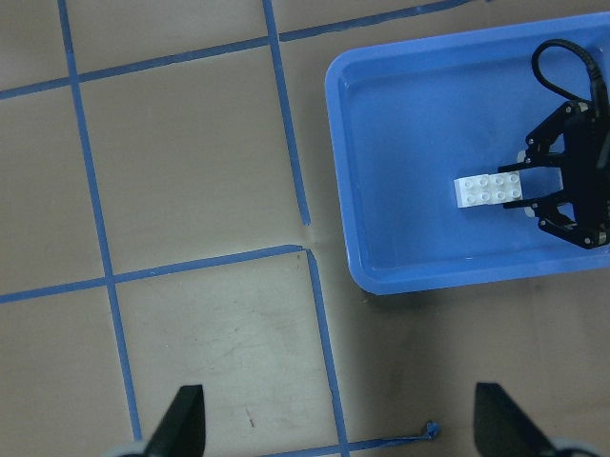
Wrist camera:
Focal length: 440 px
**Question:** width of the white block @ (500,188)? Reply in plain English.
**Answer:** The real width of the white block @ (500,188) is roughly 0.032m.

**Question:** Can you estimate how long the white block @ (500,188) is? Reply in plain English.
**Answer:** The estimated length of the white block @ (500,188) is 0.067m.

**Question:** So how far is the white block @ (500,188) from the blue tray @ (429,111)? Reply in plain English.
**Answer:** Measured in 3D, the distance from the white block @ (500,188) to the blue tray @ (429,111) is 0.116m.

